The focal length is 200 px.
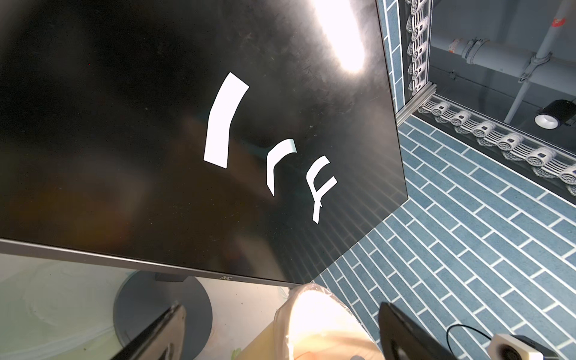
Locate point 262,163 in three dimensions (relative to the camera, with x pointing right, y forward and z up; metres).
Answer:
(-0.022, 0.230, 0.031)

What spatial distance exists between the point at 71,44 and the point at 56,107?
0.128ft

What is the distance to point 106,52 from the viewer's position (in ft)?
0.405

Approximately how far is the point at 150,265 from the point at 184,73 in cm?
21.8

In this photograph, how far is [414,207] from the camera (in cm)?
71.6

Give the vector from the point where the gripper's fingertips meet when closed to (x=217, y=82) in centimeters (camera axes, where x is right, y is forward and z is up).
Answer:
(-5.1, 6.5, 13.2)

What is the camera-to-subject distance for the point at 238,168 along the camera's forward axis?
0.721 feet

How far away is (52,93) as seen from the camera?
4.88 inches

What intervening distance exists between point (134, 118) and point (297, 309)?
219 millimetres

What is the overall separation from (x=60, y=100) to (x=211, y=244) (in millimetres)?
201

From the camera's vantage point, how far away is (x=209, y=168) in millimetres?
204

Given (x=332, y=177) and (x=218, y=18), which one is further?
(x=332, y=177)

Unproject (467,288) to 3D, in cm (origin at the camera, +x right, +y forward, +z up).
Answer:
(54.4, 58.5, -26.1)

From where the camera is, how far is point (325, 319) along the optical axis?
280 millimetres

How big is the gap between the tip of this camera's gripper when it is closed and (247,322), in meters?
0.543

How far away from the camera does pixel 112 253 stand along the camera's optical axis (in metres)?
0.217

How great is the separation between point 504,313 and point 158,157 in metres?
0.853

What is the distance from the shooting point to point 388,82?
236mm

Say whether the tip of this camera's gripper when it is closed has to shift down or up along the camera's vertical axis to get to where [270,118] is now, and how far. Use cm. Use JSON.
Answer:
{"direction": "up", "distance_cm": 11.9}

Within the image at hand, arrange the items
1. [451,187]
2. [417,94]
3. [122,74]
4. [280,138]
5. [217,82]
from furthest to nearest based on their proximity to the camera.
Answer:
[417,94] → [451,187] → [280,138] → [217,82] → [122,74]

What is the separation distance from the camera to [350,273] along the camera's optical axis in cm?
77.0

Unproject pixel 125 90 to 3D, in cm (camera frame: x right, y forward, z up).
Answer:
(-10.7, 13.9, 6.5)

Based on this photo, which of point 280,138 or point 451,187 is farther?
point 451,187

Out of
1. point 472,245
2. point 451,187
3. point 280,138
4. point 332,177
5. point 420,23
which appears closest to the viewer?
point 280,138

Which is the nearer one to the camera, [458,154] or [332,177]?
[332,177]

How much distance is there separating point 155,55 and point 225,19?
2.05 inches

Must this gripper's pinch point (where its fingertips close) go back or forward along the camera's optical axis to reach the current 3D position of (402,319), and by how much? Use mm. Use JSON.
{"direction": "back", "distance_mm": 24}
